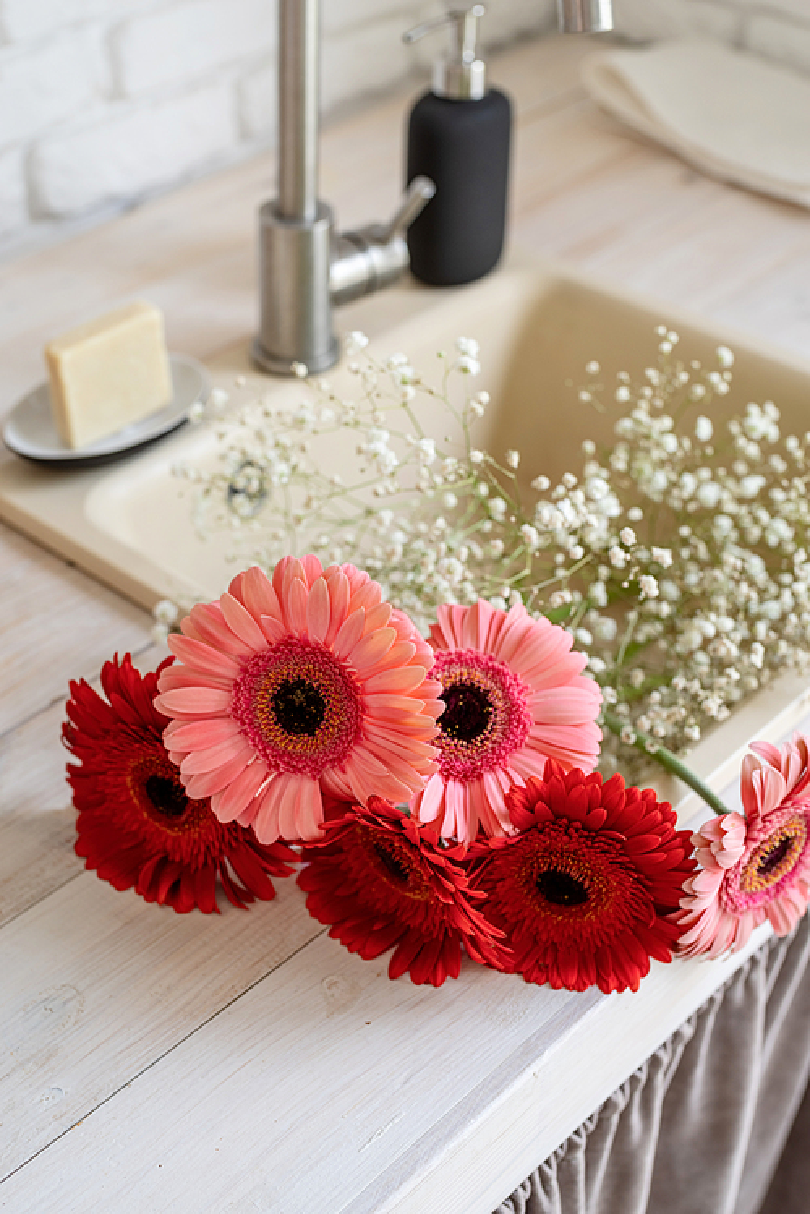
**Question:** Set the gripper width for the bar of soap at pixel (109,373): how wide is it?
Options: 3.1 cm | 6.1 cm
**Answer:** 6.1 cm

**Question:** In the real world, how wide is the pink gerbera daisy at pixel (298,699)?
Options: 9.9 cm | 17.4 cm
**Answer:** 9.9 cm

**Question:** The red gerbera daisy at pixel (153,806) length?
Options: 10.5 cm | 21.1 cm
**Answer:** 10.5 cm

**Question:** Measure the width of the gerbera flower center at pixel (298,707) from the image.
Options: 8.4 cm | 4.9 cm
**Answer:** 4.9 cm

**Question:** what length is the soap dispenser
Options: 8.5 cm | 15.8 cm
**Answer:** 15.8 cm

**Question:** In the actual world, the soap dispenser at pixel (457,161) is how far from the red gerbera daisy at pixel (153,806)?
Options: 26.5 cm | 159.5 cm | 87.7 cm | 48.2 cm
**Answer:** 48.2 cm

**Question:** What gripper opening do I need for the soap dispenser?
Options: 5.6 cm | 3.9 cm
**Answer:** 5.6 cm

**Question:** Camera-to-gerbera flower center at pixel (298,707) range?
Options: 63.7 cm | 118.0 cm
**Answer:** 63.7 cm

